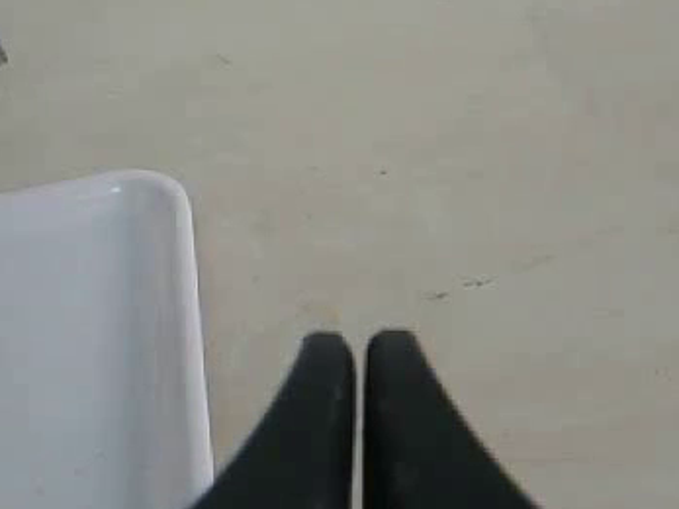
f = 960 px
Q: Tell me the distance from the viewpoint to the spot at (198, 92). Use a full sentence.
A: The spot at (198, 92) is at a depth of 460 mm.
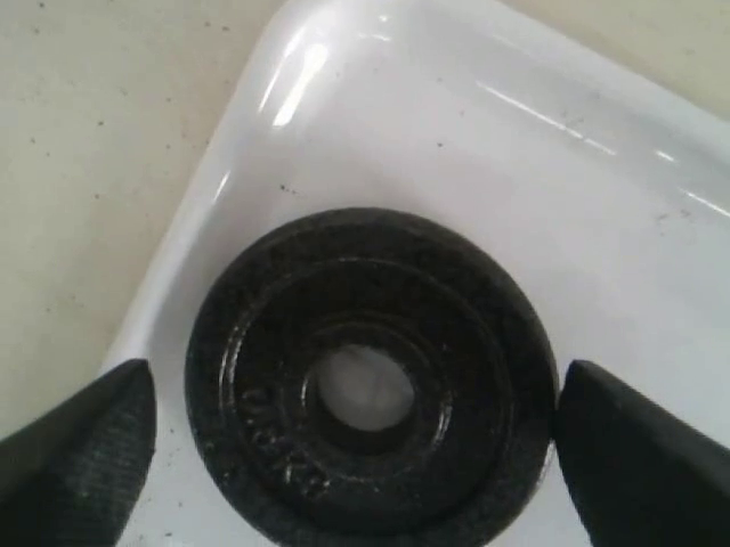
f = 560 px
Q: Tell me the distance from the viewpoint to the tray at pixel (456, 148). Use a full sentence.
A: The tray at pixel (456, 148) is at a depth of 133 mm.
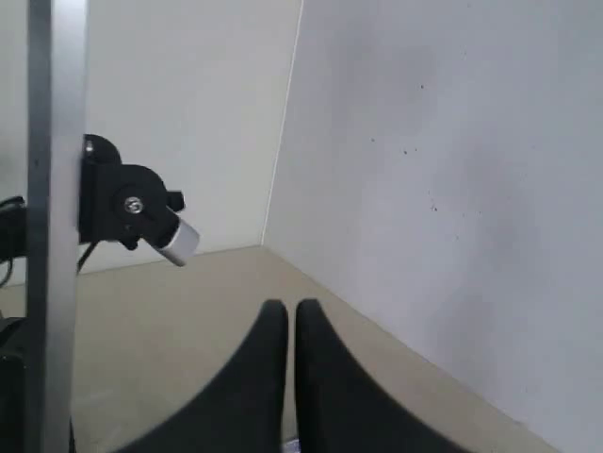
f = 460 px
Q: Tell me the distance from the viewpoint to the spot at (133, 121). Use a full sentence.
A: The spot at (133, 121) is at a depth of 1055 mm.
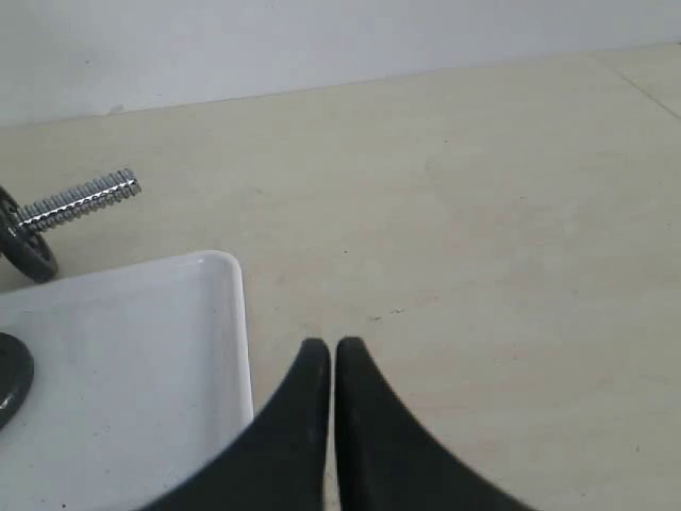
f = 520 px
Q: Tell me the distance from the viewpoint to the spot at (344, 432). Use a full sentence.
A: The spot at (344, 432) is at a depth of 91 mm.
